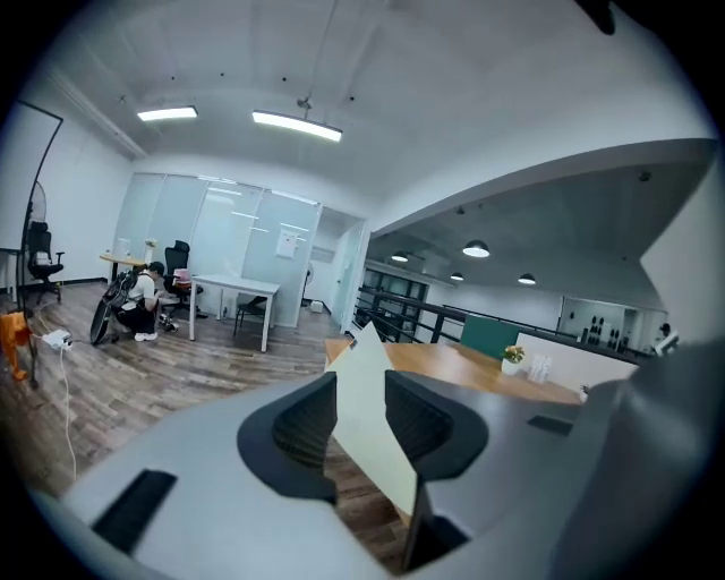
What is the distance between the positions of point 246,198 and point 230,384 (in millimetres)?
2956

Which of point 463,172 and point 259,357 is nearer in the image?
point 463,172

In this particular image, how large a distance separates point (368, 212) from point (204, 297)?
346.4 cm

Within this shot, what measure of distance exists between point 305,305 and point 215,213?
11.020 feet

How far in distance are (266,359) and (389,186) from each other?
11.784ft

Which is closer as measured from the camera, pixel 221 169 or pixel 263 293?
pixel 263 293

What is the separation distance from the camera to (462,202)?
157.1cm

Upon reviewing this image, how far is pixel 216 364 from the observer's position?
1.309 metres

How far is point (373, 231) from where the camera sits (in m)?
3.335

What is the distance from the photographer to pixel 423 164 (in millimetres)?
2111

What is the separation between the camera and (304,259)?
3022mm

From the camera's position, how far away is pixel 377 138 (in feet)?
7.566

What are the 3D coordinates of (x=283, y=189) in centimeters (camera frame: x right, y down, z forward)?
(-141.0, -180.3, 269.3)

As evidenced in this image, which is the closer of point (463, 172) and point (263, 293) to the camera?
point (463, 172)

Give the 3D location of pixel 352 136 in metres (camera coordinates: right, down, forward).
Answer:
(-0.152, -2.705, 2.430)

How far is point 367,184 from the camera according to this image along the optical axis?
10.413 ft

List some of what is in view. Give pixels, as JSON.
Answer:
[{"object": "cover", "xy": [366, 391]}]

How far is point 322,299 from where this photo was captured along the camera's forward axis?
518.6cm
